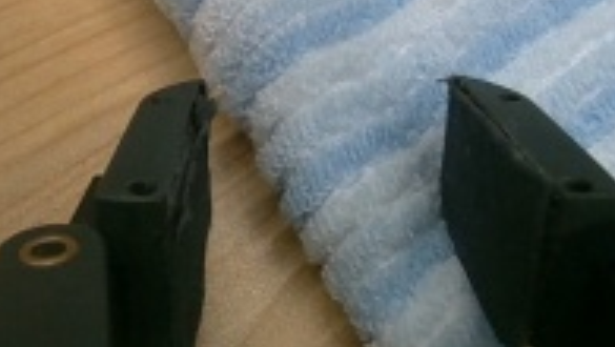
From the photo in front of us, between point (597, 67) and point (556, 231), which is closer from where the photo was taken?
point (556, 231)

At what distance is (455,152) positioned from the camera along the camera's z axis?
3.59 inches

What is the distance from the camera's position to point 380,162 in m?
0.097

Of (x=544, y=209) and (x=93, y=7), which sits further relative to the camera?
(x=93, y=7)

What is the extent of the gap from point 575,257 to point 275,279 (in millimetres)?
51

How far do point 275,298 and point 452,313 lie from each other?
0.030 meters

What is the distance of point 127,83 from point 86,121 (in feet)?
0.034

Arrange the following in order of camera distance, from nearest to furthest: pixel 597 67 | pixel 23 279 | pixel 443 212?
pixel 23 279 → pixel 443 212 → pixel 597 67

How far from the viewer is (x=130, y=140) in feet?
0.263

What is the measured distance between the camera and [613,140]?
10.3 centimetres

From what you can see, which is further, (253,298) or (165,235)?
(253,298)

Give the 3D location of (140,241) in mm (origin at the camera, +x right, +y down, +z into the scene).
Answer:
(-17, 7, 70)

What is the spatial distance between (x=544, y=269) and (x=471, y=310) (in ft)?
0.063

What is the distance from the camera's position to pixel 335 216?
0.354 ft

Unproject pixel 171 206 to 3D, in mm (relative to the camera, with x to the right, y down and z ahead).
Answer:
(-14, 3, 71)

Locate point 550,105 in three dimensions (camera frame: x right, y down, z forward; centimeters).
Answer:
(3.6, -1.0, 10.3)

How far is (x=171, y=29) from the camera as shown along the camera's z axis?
12.6 cm

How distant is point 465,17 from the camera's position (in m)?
0.108

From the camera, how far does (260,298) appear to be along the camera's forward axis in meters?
0.110

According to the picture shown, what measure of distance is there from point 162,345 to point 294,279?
4.0 centimetres

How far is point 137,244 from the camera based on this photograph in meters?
0.070

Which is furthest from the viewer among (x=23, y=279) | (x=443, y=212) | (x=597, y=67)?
(x=597, y=67)

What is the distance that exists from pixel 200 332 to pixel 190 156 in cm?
3.6
